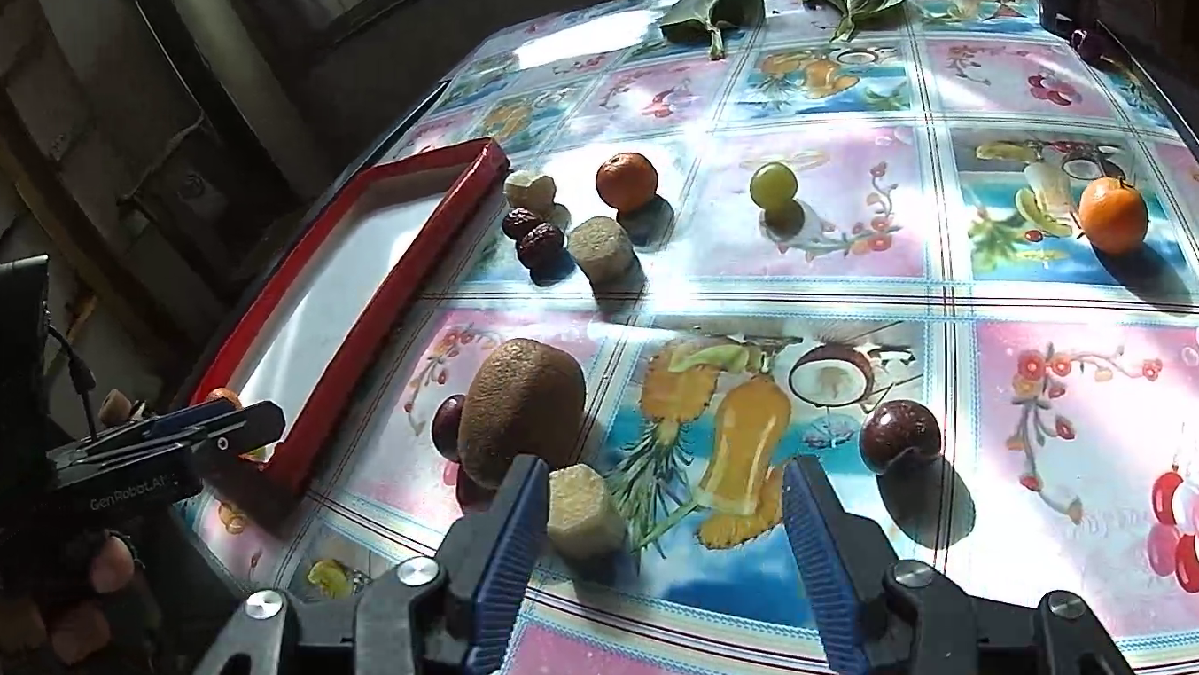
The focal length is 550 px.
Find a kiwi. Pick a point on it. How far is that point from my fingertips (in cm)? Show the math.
Where the fingertips would meet: at (667, 482), depth ≈ 12.9 cm
Kiwi: at (524, 405), depth ≈ 19.7 cm
Ahead = object depth − fingertip depth = 19.7 − 12.9 = 6.8 cm
Right of the fingertips ≈ -5.3 cm
Down from the fingertips ≈ -0.9 cm
Straight-line distance = √(ahead² + right² + down²) = √(6.8² + (-5.3)² + (-0.9)²) = 8.7 cm
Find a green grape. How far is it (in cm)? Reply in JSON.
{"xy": [774, 185], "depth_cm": 26.6}
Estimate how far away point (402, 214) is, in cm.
42.8
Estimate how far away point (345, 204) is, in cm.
46.1
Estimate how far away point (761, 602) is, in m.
0.157
